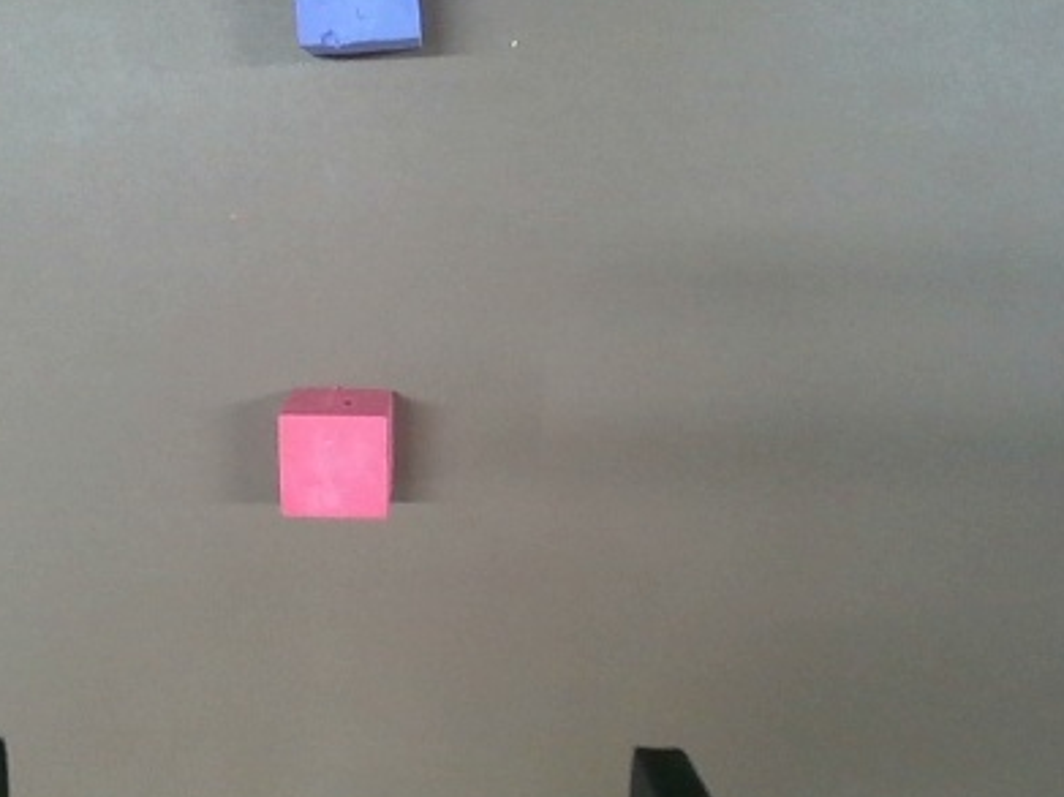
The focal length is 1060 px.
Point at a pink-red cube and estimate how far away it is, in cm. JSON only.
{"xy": [333, 431], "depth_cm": 57.2}
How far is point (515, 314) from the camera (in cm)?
61.2
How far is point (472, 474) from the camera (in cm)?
63.7
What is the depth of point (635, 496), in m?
0.636
